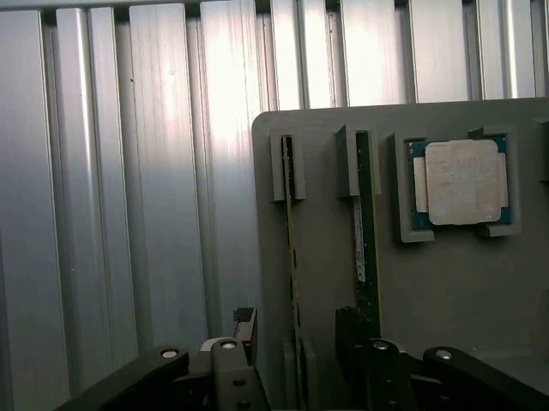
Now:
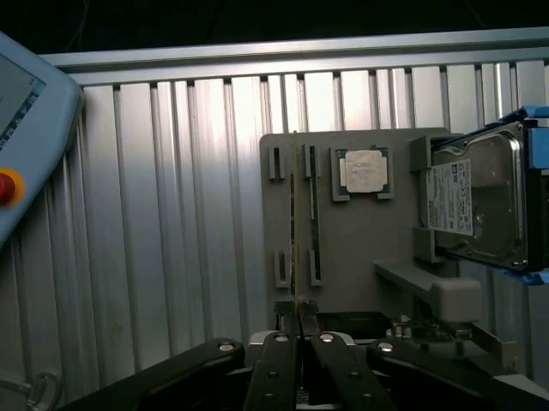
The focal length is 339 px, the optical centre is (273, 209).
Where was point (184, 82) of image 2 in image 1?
[108, 10]
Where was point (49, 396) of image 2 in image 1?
out of view
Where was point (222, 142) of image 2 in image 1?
[182, 126]
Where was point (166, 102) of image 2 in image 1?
[75, 48]
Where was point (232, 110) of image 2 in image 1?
[203, 64]
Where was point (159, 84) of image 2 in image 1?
[61, 13]
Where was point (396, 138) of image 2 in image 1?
[519, 117]
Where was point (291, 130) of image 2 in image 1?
[315, 103]
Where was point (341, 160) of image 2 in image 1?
[417, 161]
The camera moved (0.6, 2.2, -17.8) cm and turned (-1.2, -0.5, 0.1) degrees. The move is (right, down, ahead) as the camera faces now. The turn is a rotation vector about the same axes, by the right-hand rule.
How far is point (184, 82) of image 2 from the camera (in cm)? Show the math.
In image 1: (108, 10)
Lens distortion: small
With the camera's turn undone = (108, 10) rotated by (1.2, 0.5, -0.1) degrees = (109, 1)
Disparity in y = 1 − 82 = -81 px
Pixels from centre = 1 − 209 = -208 px
Depth = (focal length × move down − pixels from centre × move ahead) / disparity = (339 × 2.2 − (-208) × (-17.8)) / (-81) = (745.8 − 3702.4) / (-81) = -2956.6 / (-81) = 36.5 cm
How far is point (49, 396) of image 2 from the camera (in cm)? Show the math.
In image 1: out of view, so can't triangulate
Depth ≈ 35.4 cm
